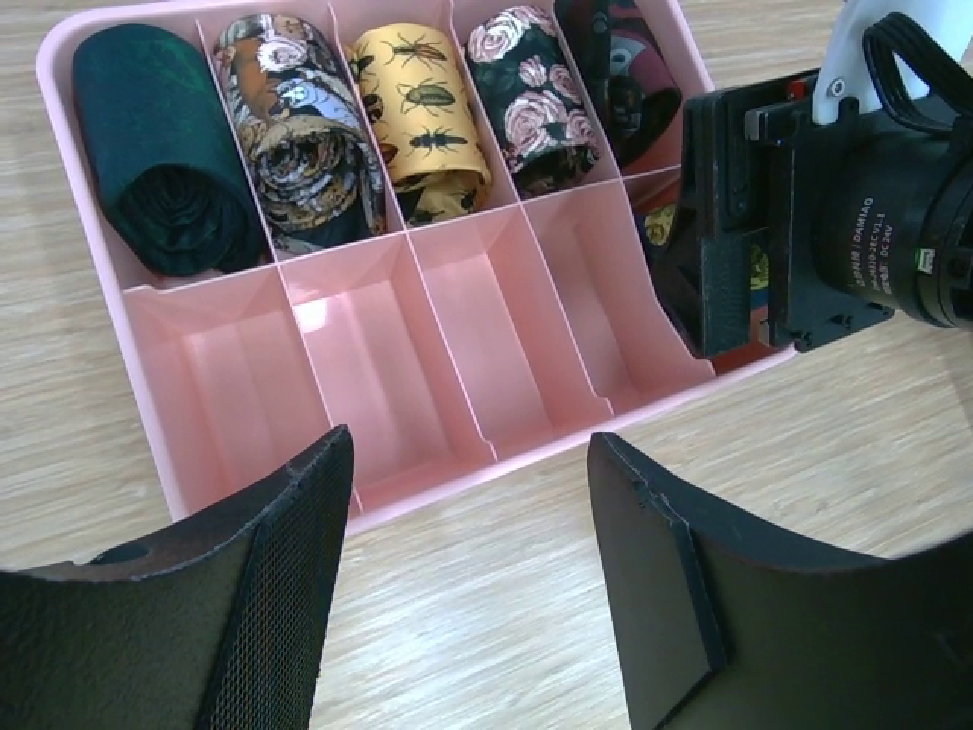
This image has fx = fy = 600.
What about the dark green roll, within 4 in of the jaw tips? Answer: No
I want to know how far the pink plastic compartment tray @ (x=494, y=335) is from the camera. Answer in inches. Digits only. Answer: 14
